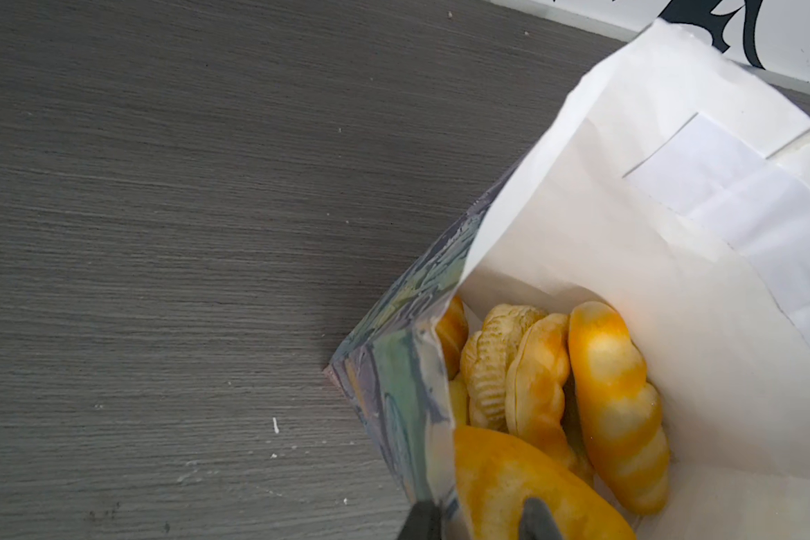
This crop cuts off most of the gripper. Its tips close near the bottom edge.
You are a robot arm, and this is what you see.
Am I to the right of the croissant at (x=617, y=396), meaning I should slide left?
No.

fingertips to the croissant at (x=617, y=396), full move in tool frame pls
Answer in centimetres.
Right: 7.9 cm, down: 7.4 cm, forward: 12.3 cm.

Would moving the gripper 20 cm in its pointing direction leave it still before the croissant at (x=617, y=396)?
No.

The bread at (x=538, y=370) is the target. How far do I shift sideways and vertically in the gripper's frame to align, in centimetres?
Right: 3.9 cm, down: 6.3 cm.

